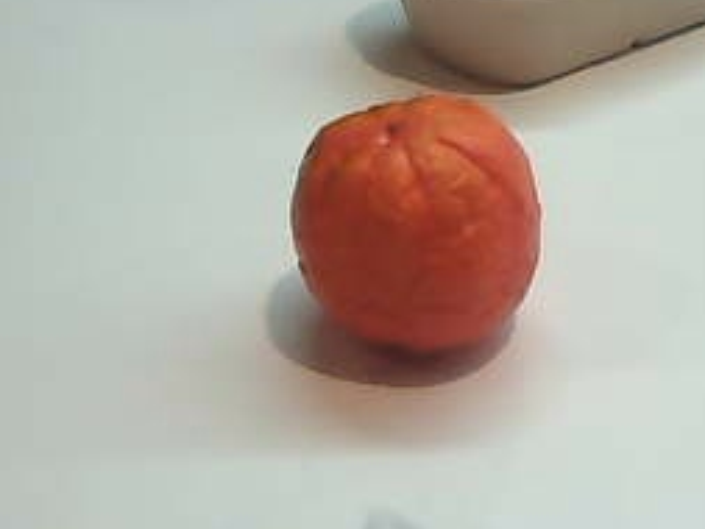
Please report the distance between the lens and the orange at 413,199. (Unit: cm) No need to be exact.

The camera is 32 centimeters from the orange at 413,199.

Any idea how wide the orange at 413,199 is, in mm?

About 67 millimeters across.

